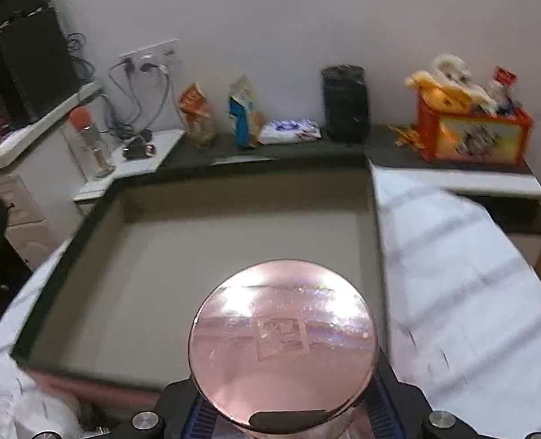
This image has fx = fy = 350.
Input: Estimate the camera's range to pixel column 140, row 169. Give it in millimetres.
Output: Somewhere near 1114 mm.
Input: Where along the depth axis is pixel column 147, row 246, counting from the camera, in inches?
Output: Maybe 14.1 in.
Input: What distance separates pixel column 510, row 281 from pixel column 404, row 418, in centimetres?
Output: I'd say 24.3 cm.
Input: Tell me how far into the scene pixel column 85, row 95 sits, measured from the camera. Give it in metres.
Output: Looks like 1.132 m.
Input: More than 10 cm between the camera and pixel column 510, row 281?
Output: Yes.
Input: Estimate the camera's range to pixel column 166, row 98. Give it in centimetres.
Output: It's about 121.3 cm away.
